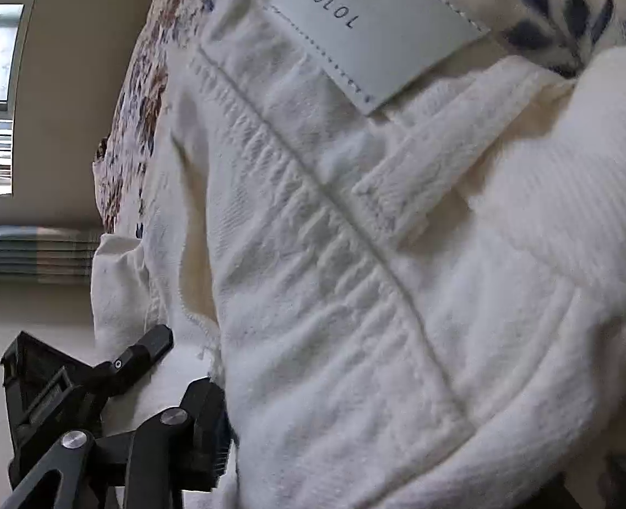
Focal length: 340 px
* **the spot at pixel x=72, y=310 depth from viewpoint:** 163.8 centimeters
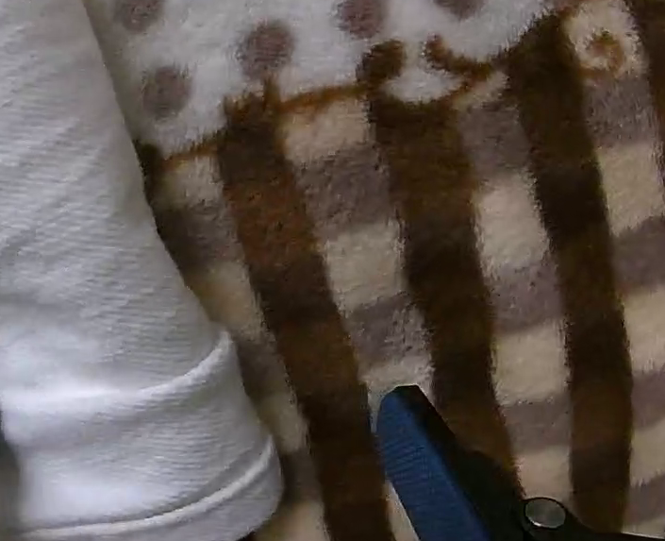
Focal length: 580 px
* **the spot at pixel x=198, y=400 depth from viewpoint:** 10.1 centimeters
